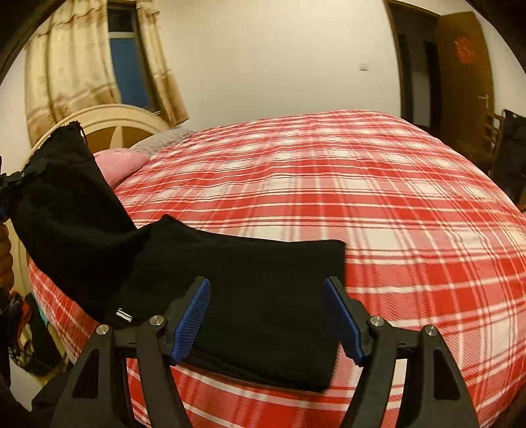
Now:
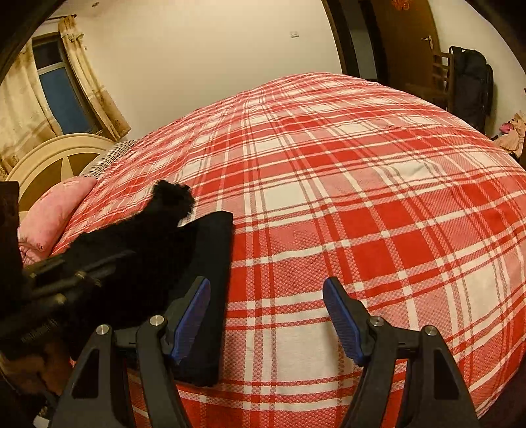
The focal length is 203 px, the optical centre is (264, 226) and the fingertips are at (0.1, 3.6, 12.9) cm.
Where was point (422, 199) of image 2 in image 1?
[475, 264]
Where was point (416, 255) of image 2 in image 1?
[467, 304]
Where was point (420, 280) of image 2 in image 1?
[468, 322]
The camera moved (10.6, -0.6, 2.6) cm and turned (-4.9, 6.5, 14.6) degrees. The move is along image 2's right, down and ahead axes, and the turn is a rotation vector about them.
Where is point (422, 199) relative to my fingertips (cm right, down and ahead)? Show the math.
Same point in image 1: (475, 264)
Lens distortion: too large to triangulate
Estimated depth ~ 16.3 cm
Right of the camera ~ 16.5 cm
Down from the camera ~ -2.9 cm
From the fingertips = (right, down, depth) - fingertips = (16.5, -2.9, 16.3) - (0.1, 3.6, 12.9) = (16.4, -6.5, 3.4) cm
If I closed now, would that point be between the fingertips? no
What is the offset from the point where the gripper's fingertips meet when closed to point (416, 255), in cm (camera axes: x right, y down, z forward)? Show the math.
Same point in image 1: (467, 304)
Lens distortion: too large to triangulate
Estimated depth ~ 13.5 cm
Right of the camera ~ 12.8 cm
Down from the camera ~ 2.4 cm
From the fingertips = (right, down, depth) - fingertips = (12.8, 2.4, 13.5) - (0.1, 3.6, 12.9) = (12.7, -1.2, 0.6) cm
If I closed now, would that point be between the fingertips? no
